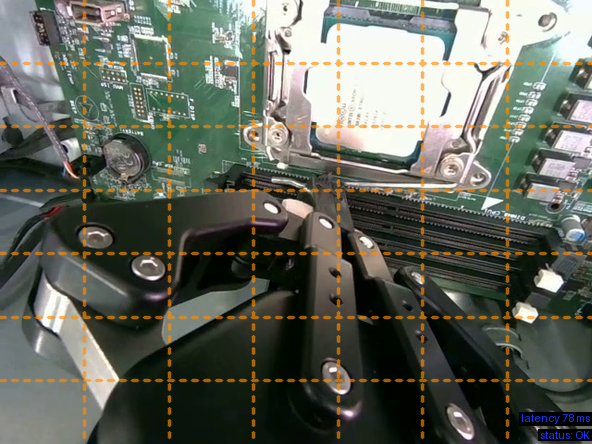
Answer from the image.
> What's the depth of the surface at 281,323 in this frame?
0.080 meters.
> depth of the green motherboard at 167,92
0.158 meters.
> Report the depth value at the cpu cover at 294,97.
0.138 meters.
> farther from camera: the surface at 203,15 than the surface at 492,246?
Nope.
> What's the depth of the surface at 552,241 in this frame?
0.143 meters.
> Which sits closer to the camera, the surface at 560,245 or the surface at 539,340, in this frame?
The surface at 560,245.
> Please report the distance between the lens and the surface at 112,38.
0.150 meters.
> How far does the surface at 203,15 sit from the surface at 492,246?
0.149 meters.
